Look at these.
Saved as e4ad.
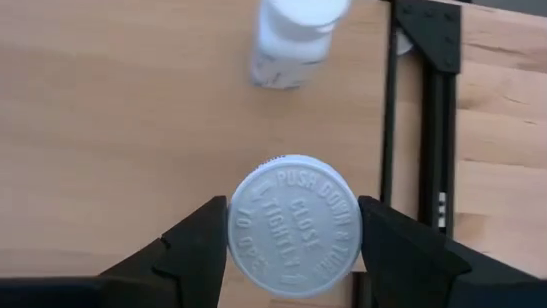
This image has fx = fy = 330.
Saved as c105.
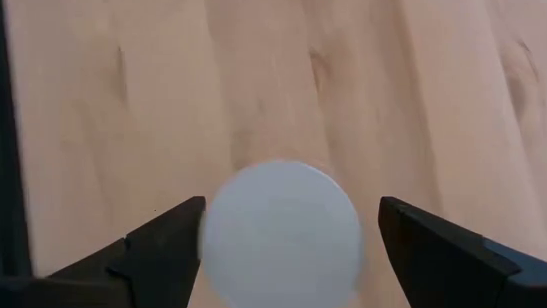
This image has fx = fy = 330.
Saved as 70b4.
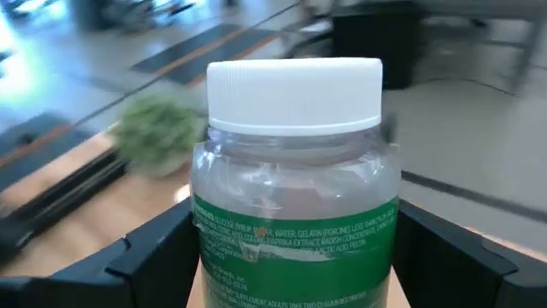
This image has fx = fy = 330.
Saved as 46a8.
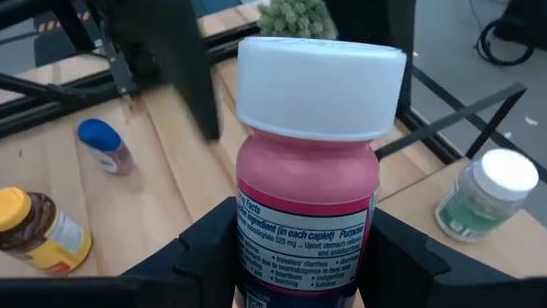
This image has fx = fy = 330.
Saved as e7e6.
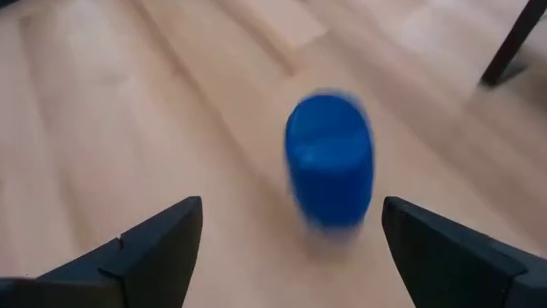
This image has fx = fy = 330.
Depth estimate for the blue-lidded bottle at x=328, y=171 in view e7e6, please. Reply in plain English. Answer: The depth of the blue-lidded bottle at x=328, y=171 in view e7e6 is 13.8 cm.
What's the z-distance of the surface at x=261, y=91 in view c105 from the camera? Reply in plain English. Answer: The distance from the camera to the surface at x=261, y=91 in view c105 is 15.8 cm.
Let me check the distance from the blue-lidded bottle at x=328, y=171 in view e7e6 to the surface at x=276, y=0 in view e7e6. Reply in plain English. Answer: distance from the blue-lidded bottle at x=328, y=171 in view e7e6 to the surface at x=276, y=0 in view e7e6 is roughly 26.7 cm
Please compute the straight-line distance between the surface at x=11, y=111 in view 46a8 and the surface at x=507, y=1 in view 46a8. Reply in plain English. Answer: Taking depth into account, the surface at x=11, y=111 in view 46a8 and the surface at x=507, y=1 in view 46a8 are 283.7 cm apart.
